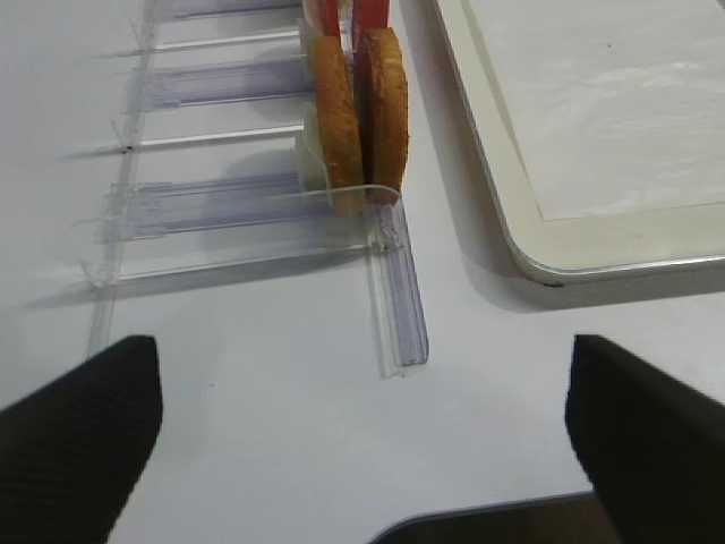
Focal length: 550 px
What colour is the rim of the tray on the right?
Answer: Cream or off-white
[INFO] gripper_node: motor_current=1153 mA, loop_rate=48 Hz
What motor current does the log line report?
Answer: The log line reports a motor current of 1153 mA.
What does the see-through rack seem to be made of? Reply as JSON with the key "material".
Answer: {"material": "clear plastic"}
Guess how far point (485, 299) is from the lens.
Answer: I'd say 31.4cm.
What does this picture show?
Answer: A clear rack holding some upright orange-brown and red pieces sits on a pale table beside a shallow tray, with dark gripper fingers at the lower edges.
